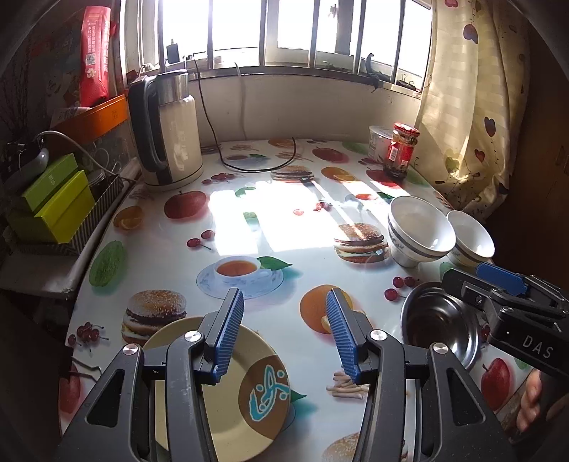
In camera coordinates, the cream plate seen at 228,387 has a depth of 6.3 inches.
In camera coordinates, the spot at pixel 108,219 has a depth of 14.4 inches.
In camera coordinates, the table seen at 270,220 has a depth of 13.6 inches.
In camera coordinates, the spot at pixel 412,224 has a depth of 11.6 inches.
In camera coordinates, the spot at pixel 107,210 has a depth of 14.4 inches.
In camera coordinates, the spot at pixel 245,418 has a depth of 5.4 inches.
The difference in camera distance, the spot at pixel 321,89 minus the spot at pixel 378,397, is 18.7 inches.
